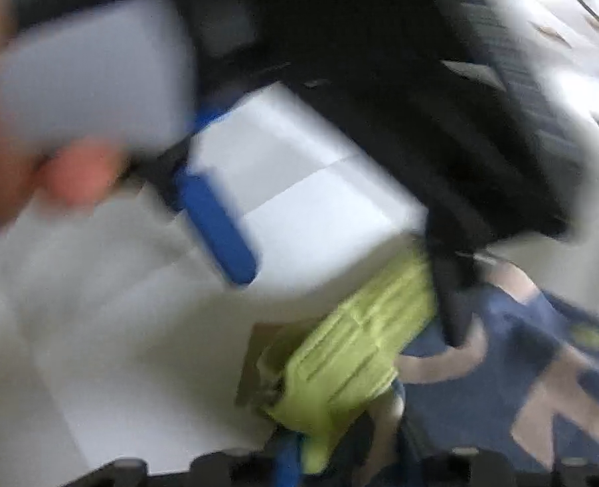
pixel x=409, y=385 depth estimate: 17.2 centimeters
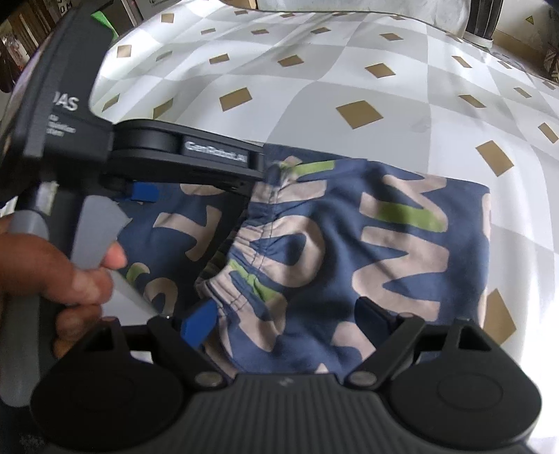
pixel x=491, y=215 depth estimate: 19.3 centimeters
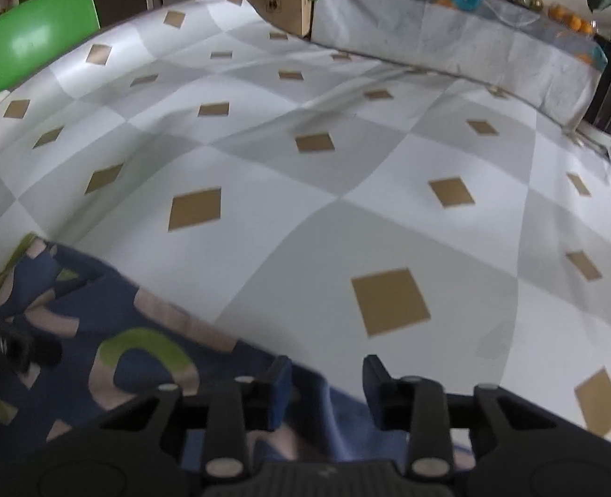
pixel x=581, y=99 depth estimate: 98.3 centimeters
